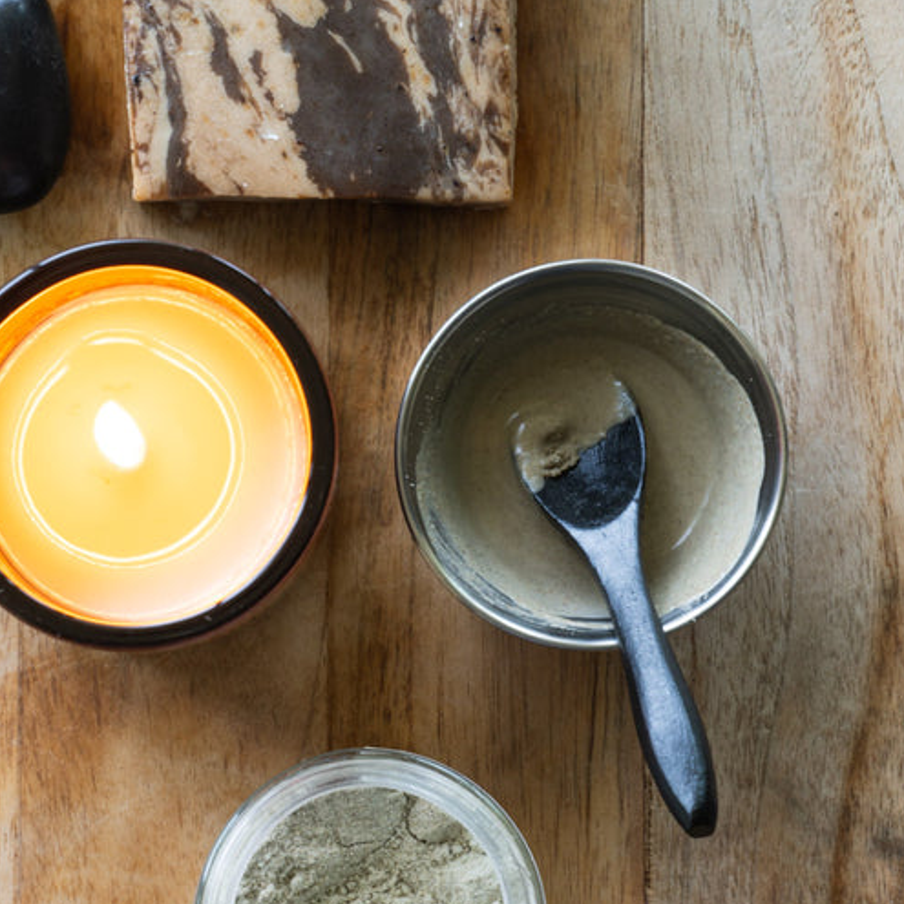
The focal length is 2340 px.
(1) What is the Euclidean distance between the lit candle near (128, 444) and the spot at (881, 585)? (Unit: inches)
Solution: 5.7 in
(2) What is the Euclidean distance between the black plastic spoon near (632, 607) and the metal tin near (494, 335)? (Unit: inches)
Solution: 2.2 in
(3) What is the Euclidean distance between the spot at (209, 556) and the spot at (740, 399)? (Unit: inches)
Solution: 3.8 in
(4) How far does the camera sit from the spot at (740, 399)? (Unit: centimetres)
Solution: 41.2 cm
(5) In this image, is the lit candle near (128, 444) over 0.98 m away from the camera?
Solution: no
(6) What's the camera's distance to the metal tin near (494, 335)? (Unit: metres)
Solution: 0.420 m
